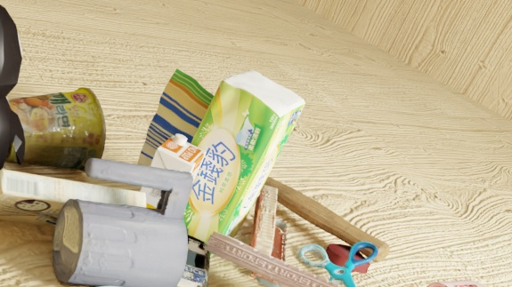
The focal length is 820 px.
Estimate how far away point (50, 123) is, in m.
0.89
